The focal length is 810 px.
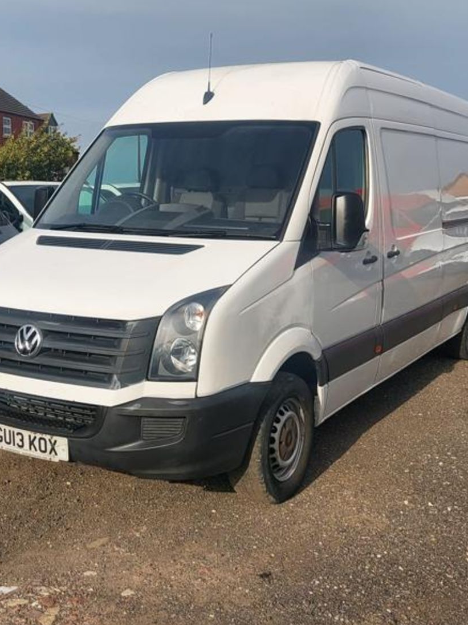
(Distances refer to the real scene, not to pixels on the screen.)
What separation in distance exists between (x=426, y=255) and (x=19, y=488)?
3619mm

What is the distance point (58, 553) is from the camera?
3.97 meters

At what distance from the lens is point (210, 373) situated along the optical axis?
3.81 m

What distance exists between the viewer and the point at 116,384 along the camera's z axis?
12.6ft

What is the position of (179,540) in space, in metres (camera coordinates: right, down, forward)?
(-0.27, 1.13, 4.14)

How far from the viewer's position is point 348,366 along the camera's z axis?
5073 millimetres

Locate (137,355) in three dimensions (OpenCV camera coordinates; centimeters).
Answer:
(-46, 20, 381)

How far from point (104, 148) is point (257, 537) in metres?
2.73

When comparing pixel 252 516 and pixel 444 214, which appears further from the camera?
pixel 444 214

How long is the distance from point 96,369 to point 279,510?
1343 mm

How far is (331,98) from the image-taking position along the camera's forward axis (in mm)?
4881

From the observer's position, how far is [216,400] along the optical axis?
3845mm

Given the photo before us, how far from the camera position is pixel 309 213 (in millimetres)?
4514

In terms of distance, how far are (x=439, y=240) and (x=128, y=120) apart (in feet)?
9.49

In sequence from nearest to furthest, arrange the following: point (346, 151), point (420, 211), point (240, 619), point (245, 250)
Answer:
point (240, 619), point (245, 250), point (346, 151), point (420, 211)

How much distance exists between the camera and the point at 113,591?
3.66m

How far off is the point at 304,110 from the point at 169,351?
1.88 metres

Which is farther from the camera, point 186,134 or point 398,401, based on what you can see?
point 398,401

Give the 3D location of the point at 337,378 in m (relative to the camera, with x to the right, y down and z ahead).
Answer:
(0.62, 0.39, 4.92)

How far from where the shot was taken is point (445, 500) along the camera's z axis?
475 centimetres

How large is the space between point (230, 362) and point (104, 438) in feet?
2.28

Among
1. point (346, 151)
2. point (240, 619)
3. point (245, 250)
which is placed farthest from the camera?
point (346, 151)

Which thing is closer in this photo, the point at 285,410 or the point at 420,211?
the point at 285,410
